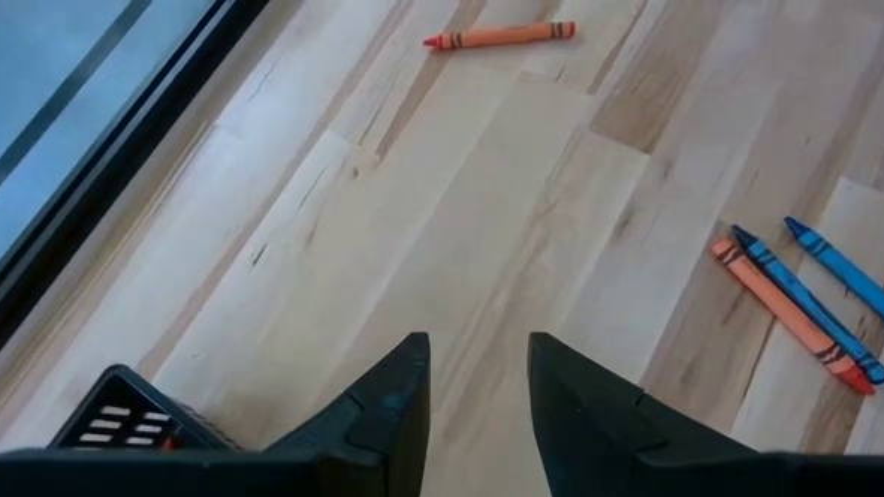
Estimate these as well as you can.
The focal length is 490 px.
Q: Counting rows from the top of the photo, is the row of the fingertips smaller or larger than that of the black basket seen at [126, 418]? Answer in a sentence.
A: The row number is smaller for the fingertips.
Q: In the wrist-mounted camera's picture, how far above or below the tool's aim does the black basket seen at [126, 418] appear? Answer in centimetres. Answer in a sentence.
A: In the gripper frame, the vertical correction needed to align with the black basket seen at [126, 418] is 8.5 cm down.
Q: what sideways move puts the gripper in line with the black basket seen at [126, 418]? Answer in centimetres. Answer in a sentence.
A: The lateral move that lines the hand up with the black basket seen at [126, 418] is 15.7 cm left.
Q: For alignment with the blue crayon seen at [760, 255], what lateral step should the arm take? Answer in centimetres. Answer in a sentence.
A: The left-right offset of the blue crayon seen at [760, 255] with respect to the end effector is 14.7 cm right.
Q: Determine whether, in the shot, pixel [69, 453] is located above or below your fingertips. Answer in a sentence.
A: Pixel [69, 453] appears below the fingertips in the shot.
